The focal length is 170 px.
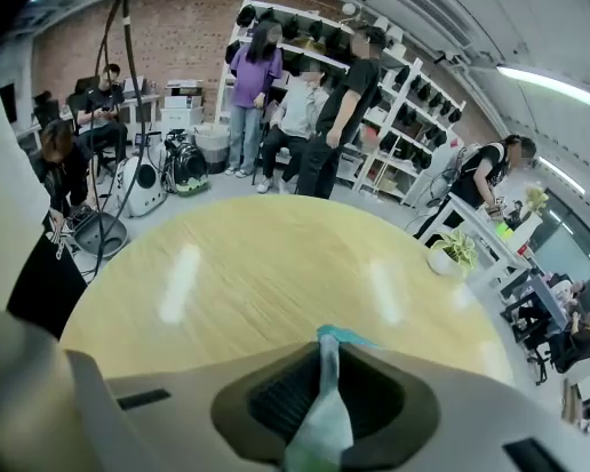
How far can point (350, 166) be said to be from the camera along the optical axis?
2.256 meters

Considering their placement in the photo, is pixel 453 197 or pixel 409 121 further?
pixel 409 121

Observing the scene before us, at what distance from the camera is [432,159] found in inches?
86.37

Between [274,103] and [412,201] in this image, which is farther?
[412,201]

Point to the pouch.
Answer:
[319,429]

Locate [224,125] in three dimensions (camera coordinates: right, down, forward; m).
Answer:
(-0.889, -1.361, 1.959)

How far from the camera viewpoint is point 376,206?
93.12 inches

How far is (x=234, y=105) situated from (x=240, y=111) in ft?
0.253

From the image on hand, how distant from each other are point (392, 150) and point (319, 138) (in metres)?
1.510

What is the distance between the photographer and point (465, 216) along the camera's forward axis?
28.36 inches

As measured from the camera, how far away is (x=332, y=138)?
104.7 cm

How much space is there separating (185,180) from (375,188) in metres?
2.383

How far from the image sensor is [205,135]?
1706mm

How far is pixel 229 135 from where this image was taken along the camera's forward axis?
67.11 inches

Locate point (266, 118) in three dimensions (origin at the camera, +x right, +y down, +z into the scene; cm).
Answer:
(-35.1, -133.7, 182.9)

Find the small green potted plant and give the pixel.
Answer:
(455, 255)

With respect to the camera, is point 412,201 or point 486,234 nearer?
point 486,234

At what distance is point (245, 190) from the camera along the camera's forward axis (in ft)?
5.894

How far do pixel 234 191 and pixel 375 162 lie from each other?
2.040m
